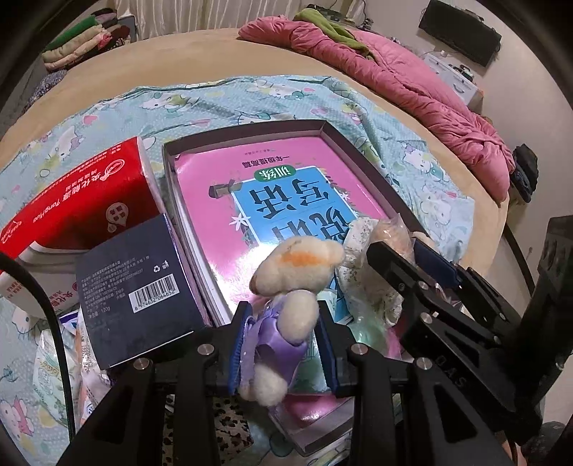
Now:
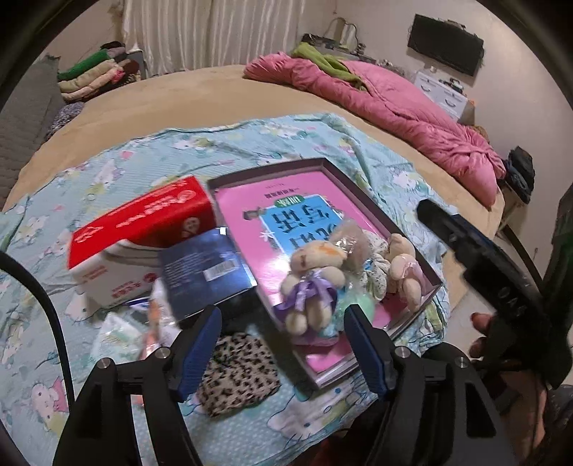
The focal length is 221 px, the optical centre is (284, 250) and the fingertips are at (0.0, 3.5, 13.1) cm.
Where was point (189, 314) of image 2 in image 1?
[112, 363]
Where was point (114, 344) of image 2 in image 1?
[50, 373]
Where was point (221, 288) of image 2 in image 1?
[153, 325]
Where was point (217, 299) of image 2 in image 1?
[147, 345]
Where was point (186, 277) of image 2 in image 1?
[106, 303]
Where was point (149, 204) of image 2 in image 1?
[70, 185]
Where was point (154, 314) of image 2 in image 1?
[79, 348]
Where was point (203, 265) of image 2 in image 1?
[128, 284]
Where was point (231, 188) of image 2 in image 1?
[197, 154]
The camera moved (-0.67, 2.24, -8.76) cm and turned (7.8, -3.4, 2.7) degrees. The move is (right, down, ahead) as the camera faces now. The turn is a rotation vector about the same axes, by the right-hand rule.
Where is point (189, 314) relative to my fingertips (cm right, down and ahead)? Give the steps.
In image 1: (112, 363)
Lens distortion: too large to triangulate
Depth: about 16.2 cm
Right of the camera: about -7.7 cm
Down from the camera: about 5.2 cm
Offset = (right, down, depth) - fingertips = (-7.7, 5.2, 16.2) - (0.0, 3.5, 13.1) = (-7.7, 1.7, 3.1) cm
Between the fingers? no
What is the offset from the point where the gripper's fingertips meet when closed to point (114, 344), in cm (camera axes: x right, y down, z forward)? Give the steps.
In image 1: (50, 373)
Lens distortion: too large to triangulate
Depth: about 15.7 cm
Right of the camera: about -17.1 cm
Down from the camera: about 9.4 cm
Offset = (right, down, depth) - fingertips = (-17.1, 9.4, 15.7) - (0.0, 3.5, 13.1) = (-17.1, 5.9, 2.6) cm
Between the fingers? no
